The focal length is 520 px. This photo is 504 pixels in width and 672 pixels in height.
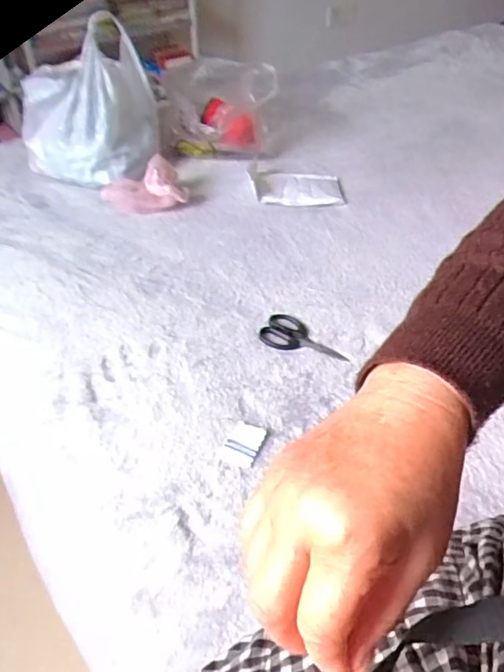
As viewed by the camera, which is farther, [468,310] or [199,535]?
[199,535]

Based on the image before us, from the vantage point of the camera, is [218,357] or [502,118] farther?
[502,118]

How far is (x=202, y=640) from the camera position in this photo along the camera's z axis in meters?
0.41

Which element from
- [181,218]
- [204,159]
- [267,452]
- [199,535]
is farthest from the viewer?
[204,159]

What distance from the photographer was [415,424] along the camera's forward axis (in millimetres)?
224

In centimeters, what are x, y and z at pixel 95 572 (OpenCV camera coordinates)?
(-13.9, 21.0, 46.4)

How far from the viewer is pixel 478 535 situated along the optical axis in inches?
14.82

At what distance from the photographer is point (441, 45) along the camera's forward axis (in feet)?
4.96

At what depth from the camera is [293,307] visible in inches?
28.83

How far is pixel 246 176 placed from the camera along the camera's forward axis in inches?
39.15

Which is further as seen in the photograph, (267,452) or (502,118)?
(502,118)

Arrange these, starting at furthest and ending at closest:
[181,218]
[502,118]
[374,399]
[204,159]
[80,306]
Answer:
[502,118] > [204,159] > [181,218] > [80,306] > [374,399]

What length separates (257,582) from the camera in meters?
0.22

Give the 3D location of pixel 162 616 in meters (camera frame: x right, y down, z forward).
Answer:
(-0.073, 0.227, 0.423)

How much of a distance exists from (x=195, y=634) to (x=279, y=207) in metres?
0.69

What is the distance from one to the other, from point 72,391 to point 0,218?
1.418 feet

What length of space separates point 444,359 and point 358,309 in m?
0.49

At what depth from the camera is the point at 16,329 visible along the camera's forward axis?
660 mm

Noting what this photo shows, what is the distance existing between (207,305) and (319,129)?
0.70 meters

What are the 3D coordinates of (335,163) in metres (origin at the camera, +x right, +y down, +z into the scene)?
(0.166, -0.343, 1.039)

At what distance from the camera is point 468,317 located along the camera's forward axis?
0.26 metres

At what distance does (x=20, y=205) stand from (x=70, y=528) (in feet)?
2.05

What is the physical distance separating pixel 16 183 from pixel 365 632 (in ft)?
3.26
